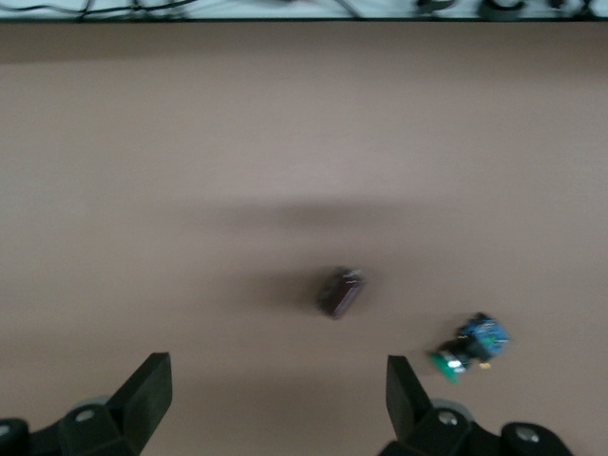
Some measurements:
**Question:** How far off is the small dark maroon cylinder seen at (338,293) from whoever took this picture? Round it.
**Answer:** 38 cm.

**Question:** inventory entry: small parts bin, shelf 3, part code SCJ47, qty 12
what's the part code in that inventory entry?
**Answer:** the part code is SCJ47.

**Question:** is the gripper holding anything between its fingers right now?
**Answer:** no, there's nothing held between the fingers.

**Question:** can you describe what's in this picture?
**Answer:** two black gripper fingers reach in from the bottom over a plain beige surface. there's a small dark maroon object near the middle and a small blue, black and green object off to the right, both a bit blurry. along the top edge there's a pale strip with some dark cables and other dark items.

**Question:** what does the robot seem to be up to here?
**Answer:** it looks like it may be moving in to pick up one of the small objects on the surface.

